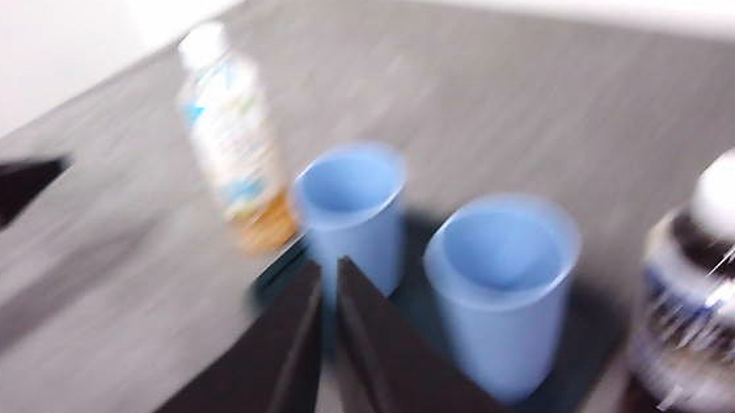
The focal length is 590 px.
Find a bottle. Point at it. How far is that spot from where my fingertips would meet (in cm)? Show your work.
Where the fingertips would meet: pixel (330, 278), depth ≈ 12.3 cm
Bottle: pixel (220, 98), depth ≈ 45.2 cm
Ahead = object depth - fingertip depth = 45.2 - 12.3 = 32.9 cm
Right of the fingertips ≈ -8.2 cm
Down from the fingertips ≈ -5.9 cm
Total distance = sqrt(ahead^2 + right^2 + down^2) = sqrt(32.9^2 + (-8.2)^2 + (-5.9)^2) = 34.4 cm
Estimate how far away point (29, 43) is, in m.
1.365
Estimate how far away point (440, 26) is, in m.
0.837
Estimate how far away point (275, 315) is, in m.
0.096
